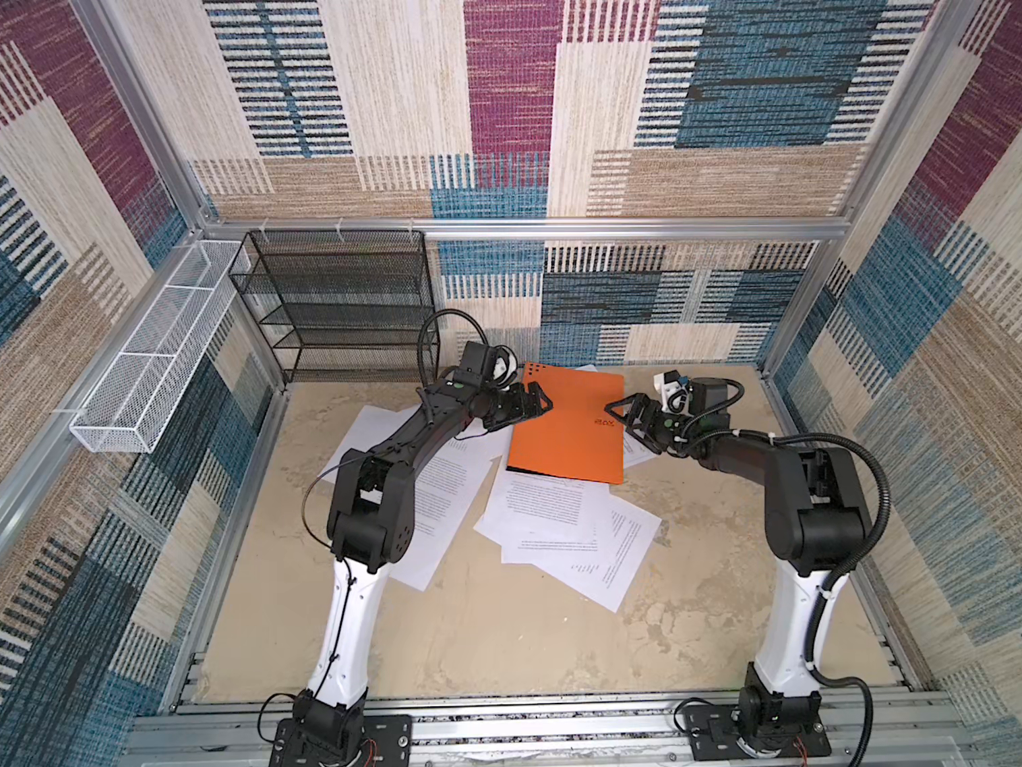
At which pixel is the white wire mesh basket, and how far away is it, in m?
(125, 409), 0.713 m
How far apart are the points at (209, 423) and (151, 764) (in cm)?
55.5
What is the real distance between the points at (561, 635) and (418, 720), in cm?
25.8
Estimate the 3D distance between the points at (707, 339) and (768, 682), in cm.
78.5
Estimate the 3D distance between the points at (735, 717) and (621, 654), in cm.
17.9
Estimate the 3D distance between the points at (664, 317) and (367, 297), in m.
0.669
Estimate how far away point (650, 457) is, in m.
1.048
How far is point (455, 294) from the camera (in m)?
1.113
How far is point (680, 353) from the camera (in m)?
1.254
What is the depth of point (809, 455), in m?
0.617
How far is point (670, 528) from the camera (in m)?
0.972
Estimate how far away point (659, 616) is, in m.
0.871
